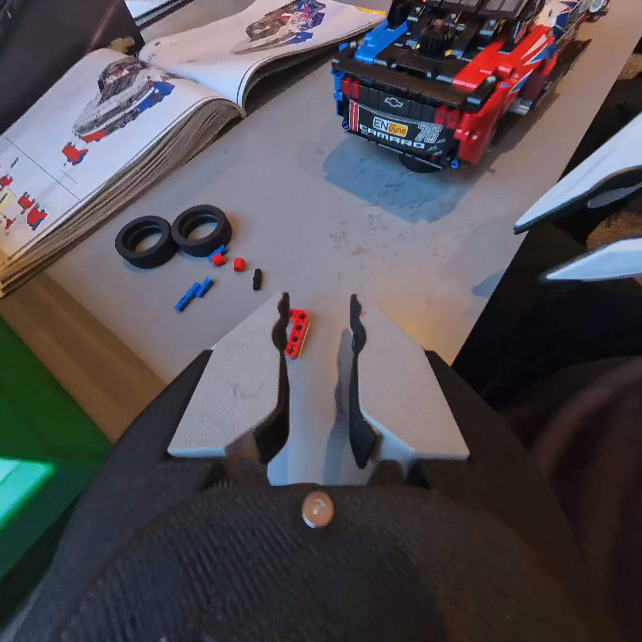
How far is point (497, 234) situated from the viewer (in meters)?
0.20

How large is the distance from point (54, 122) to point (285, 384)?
0.38 meters

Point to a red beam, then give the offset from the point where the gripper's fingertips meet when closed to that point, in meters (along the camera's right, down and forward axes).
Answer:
(297, 333), offset (-0.015, 0.023, 0.016)

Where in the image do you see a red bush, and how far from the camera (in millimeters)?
(238, 264), 195 millimeters

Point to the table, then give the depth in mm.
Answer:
(347, 215), 215 mm

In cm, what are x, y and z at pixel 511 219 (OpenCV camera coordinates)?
(14.1, -7.5, 20.0)

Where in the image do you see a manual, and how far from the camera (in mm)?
[121, 114], 255 mm

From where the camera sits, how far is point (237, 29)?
356 mm

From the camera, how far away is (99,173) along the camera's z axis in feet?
0.74

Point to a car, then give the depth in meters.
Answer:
(444, 87), 0.157 meters

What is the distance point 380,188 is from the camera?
0.22 metres

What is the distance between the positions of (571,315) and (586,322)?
1.2 centimetres

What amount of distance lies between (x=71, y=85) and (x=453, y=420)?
1.499 feet

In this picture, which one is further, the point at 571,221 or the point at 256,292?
the point at 571,221

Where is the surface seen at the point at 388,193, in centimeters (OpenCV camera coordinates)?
(5.5, -10.4, 22.1)

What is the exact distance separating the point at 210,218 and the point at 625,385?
30.8cm

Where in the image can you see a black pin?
[257, 279]

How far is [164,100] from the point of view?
0.25 metres

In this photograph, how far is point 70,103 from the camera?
0.889 feet

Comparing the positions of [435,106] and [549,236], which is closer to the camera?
[435,106]

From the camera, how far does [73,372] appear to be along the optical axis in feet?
0.58

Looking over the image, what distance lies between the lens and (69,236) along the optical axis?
219 millimetres
